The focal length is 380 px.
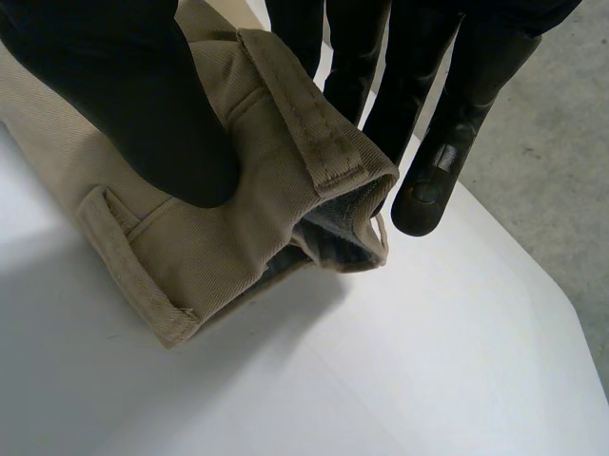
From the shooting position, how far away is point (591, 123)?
1.770 feet

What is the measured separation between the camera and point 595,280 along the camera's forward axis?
0.604 meters

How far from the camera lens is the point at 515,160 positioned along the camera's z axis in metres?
0.598

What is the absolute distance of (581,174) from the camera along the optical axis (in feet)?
1.852

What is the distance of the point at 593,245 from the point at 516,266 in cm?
15.6

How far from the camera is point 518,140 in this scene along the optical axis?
587 millimetres

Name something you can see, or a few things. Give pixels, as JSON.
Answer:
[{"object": "stitched waistband", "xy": [314, 124]}]

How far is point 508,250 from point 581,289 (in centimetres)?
17.2

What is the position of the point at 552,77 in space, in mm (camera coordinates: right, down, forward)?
(367, -216, 542)

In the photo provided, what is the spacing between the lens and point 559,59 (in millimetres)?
531

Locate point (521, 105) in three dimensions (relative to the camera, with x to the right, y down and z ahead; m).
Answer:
(0.339, -0.183, 0.570)

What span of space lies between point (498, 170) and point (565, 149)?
0.095m

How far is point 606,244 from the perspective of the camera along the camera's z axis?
1.903ft

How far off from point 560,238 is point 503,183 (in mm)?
127

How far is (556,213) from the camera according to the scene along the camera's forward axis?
59.7cm
